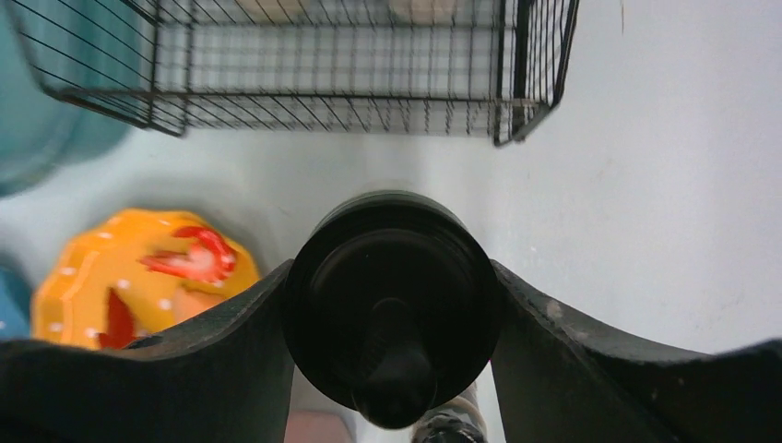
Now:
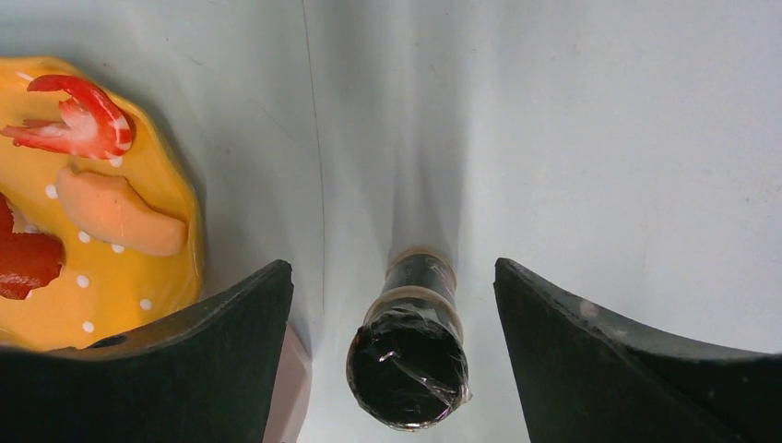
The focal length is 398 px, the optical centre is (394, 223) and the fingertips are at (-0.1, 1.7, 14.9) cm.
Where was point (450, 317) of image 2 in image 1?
[476, 418]
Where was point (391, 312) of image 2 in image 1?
[440, 416]
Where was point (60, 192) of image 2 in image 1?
[173, 305]
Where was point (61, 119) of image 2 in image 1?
[185, 253]
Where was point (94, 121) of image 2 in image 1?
[211, 257]
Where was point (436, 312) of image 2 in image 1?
[469, 415]
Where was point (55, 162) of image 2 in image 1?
[172, 283]
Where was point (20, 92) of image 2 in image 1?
[159, 234]
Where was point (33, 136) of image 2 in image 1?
[164, 265]
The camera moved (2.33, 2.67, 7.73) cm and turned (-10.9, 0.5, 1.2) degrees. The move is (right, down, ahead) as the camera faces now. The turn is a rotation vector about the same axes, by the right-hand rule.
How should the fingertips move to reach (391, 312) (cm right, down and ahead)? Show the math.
In image 1: (440, 416)
Lens distortion: small
Corrected for the turn = (440, 416) rotated by (10.9, -0.5, -1.2) degrees = (436, 328)
Shift in x = 436 - 391 = 45 px
Pixels from centre = 436 - 394 = 42 px
Depth = (focal length * move right - pixels from centre * move ahead) / shift = (398 * 2.33 - 42 * 7.73) / 45 = (927.34 - 324.66) / 45 = 602.68 / 45 = 13.4 cm
Right of the camera = (x - centre x) * depth / focal length = (391 - 394) * 13.4 / 398 = -0.1 cm
Down from the camera = (y - centre y) * depth / focal length = (312 - 223) * 13.4 / 398 = 3.0 cm
From the fingertips = (right, down, depth) - fingertips = (-0.1, 3.0, 13.4) - (-0.1, 1.7, 14.9) = (0.0, 1.3, -1.5) cm
Is that point where the fingertips would close? yes
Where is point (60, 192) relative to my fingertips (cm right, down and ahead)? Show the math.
In image 1: (173, 305)
Lens distortion: small
Corrected for the turn = (173, 305) rotated by (10.9, -0.5, -1.2) degrees = (174, 233)
Shift in x = 174 - 60 = 114 px
Pixels from centre = 174 - 394 = -220 px
Depth = (focal length * move right - pixels from centre * move ahead) / shift = (398 * 2.33 - (-220) * 7.73) / 114 = (927.34 - (-1700.6)) / 114 = 2627.94 / 114 = 23.1 cm
Right of the camera ~ -19.7 cm
Down from the camera ~ -1.8 cm
From the fingertips = (right, down, depth) - fingertips = (-19.7, -1.8, 23.1) - (-0.1, 1.7, 14.9) = (-19.6, -3.5, 8.2) cm
Is that point where the fingertips would close? no
